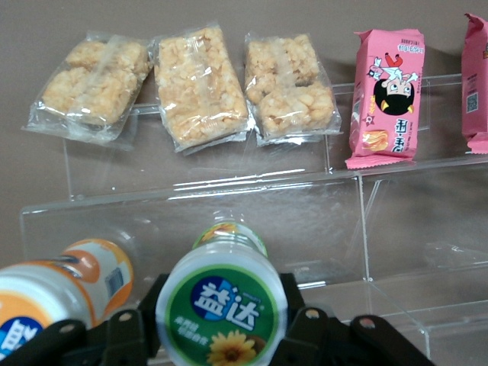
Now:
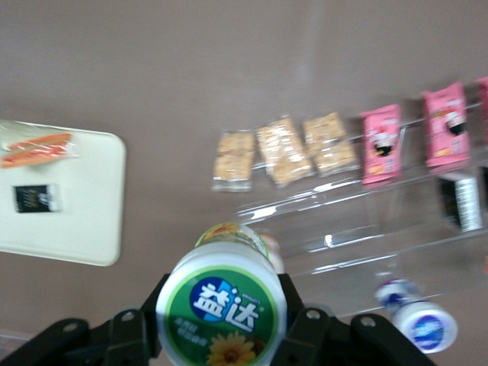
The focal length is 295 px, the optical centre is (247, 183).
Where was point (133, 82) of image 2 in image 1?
out of view
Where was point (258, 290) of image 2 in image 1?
moved
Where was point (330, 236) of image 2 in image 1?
hidden
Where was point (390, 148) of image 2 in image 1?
[409, 100]
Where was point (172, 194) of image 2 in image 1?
out of view
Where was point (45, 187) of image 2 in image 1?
out of view
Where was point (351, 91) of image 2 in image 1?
[338, 16]
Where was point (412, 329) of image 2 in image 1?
out of view
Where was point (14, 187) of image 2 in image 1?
out of view
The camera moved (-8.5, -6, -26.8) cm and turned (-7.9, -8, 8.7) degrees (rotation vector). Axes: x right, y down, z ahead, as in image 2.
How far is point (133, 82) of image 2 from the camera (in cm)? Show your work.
In image 1: out of view, so can't triangulate
Estimated depth ~ 54.9 cm
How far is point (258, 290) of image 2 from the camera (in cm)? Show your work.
In image 1: it moved, so can't triangulate
Estimated depth ~ 11.7 cm
